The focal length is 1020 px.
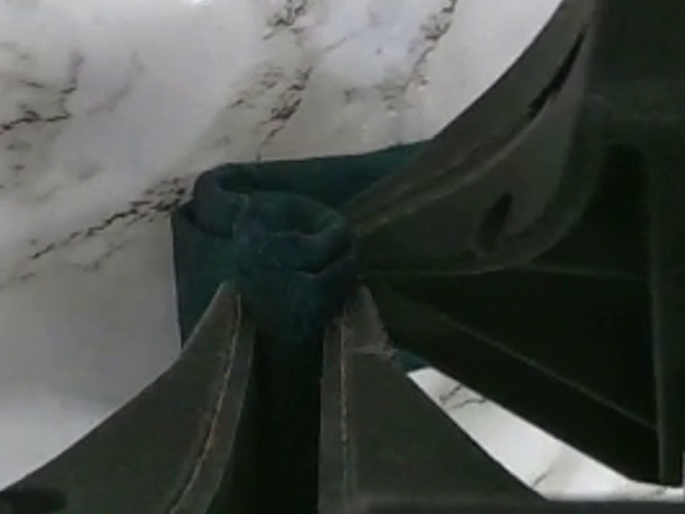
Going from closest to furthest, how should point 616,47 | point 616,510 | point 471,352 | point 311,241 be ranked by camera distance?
point 616,510, point 616,47, point 311,241, point 471,352

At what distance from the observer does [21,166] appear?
7.09 inches

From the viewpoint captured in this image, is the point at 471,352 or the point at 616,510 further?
the point at 471,352

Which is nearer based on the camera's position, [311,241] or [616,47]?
[616,47]

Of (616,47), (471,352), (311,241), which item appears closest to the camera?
(616,47)

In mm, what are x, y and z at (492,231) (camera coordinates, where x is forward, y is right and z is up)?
(132, 19, 4)

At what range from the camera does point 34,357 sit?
0.186 metres

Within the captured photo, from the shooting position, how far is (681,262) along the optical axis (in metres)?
0.104

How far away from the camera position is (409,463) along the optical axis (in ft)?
0.277

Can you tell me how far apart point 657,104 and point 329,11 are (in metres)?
0.128

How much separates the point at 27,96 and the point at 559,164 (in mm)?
106

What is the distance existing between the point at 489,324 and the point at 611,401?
0.072 ft

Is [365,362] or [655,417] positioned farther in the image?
[655,417]

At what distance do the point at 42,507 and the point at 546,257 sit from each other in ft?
0.232

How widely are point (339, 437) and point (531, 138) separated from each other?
53 mm

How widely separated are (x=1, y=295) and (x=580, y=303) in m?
0.101

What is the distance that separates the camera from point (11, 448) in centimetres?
18.7

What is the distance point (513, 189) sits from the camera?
127 mm

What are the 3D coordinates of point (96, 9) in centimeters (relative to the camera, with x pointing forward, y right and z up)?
(18.3, -4.5, 4.6)

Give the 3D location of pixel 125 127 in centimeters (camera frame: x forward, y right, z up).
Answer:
(18.8, -4.1, 2.4)

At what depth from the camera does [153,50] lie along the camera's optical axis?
0.620 feet

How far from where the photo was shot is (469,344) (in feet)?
0.577

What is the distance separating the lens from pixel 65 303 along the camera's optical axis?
188mm
